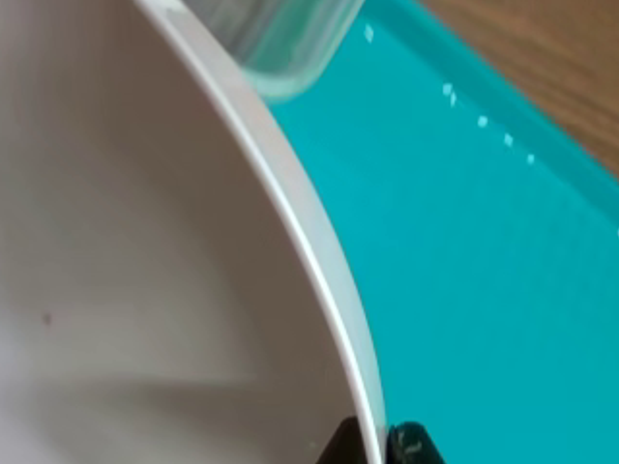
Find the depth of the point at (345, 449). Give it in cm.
8.1 cm.
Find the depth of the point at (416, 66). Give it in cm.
32.0 cm.
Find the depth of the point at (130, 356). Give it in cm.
11.5 cm.
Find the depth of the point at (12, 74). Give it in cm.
11.0 cm.
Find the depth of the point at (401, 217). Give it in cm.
31.5 cm.
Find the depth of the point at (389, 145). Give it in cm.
31.3 cm.
